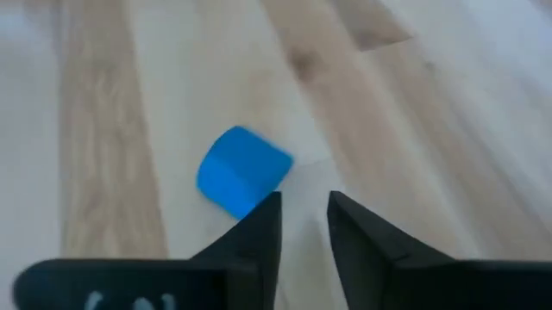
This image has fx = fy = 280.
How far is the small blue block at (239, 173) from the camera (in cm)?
12.2
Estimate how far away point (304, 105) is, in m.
0.14
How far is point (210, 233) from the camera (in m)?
0.12
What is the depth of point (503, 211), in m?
0.12
